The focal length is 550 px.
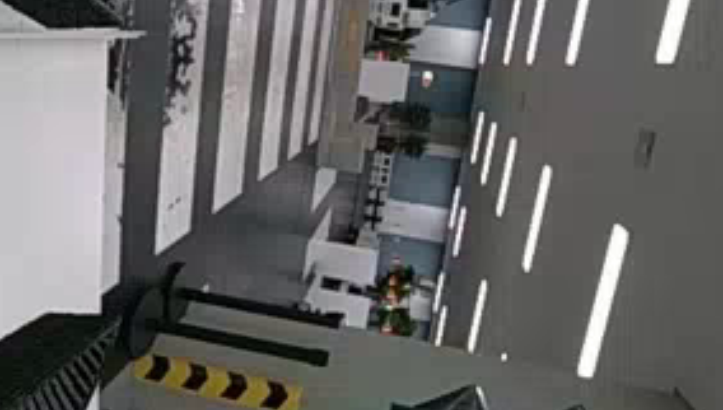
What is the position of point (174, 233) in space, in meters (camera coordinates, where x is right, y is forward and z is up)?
(-0.953, 2.756, -0.142)

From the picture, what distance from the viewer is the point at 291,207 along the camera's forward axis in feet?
18.791

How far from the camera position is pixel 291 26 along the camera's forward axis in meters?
4.374

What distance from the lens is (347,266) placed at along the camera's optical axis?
784.9 cm

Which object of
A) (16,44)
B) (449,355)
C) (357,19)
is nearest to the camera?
(16,44)

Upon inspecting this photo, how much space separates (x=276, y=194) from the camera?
4912mm

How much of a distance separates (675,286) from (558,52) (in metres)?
4.216

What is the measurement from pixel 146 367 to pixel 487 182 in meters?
8.609

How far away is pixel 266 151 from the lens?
14.079 ft

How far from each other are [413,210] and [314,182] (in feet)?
22.567

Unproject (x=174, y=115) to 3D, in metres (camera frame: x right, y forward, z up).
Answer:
(-0.874, 2.497, 0.416)

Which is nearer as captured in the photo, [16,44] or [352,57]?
[16,44]

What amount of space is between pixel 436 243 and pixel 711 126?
10500 mm

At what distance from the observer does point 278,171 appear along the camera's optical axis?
482.7 centimetres

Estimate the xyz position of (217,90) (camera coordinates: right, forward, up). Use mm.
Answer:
(-806, 3005, 642)

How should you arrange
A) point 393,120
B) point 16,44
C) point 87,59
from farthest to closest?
point 393,120, point 87,59, point 16,44

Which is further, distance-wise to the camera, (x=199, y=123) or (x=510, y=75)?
(x=510, y=75)

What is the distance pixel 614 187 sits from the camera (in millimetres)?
4417

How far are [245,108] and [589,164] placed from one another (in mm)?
3184

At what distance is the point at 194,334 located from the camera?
2474mm

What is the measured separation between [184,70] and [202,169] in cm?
65.4

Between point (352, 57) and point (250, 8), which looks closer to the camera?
point (250, 8)

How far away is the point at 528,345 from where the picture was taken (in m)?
6.124
